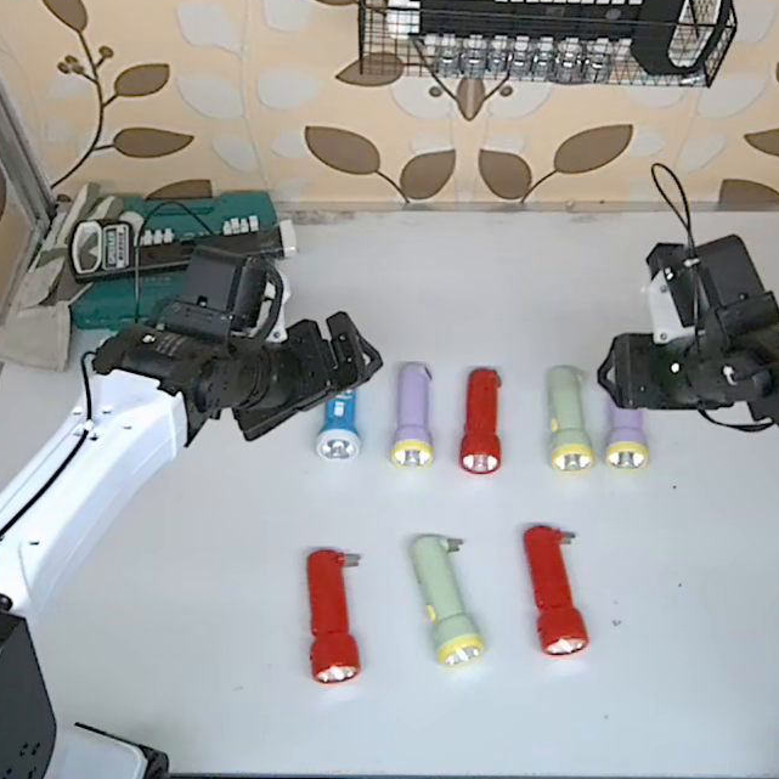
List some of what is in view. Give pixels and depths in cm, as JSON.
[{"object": "red flashlight", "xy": [563, 627], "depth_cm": 85.0}, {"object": "red flashlight back row", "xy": [480, 452], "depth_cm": 96.3}, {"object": "purple flashlight back row", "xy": [411, 449], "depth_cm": 96.9}, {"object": "red flashlight", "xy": [336, 656], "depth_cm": 83.4}, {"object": "socket set in basket", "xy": [678, 15], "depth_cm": 85.1}, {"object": "green tool case", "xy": [109, 303], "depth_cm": 106.6}]
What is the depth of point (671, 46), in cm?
87.9
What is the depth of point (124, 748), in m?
0.648
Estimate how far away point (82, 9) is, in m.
1.036
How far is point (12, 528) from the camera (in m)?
0.473
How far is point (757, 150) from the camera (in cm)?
119.3
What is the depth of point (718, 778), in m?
0.794
